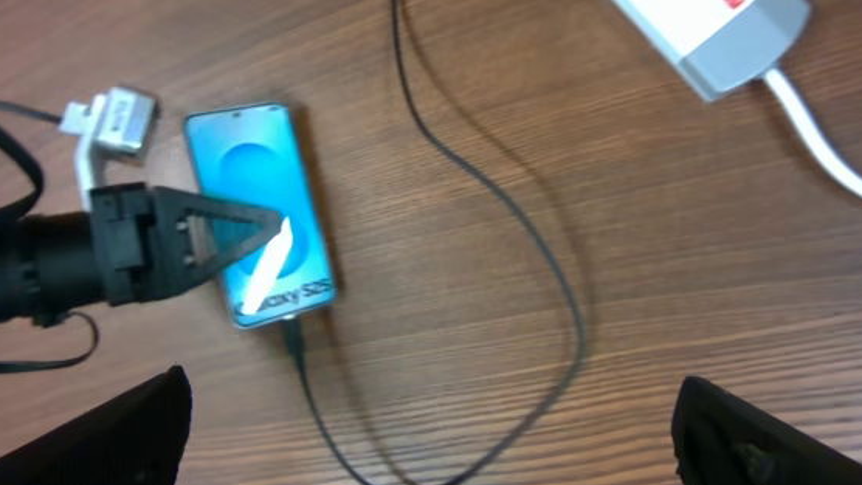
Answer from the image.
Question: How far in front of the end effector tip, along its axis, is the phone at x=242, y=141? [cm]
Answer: 25.0cm.

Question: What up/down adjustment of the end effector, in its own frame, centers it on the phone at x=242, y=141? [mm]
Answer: Down: 23mm.

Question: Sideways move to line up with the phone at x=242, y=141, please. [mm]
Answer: Left: 128mm.

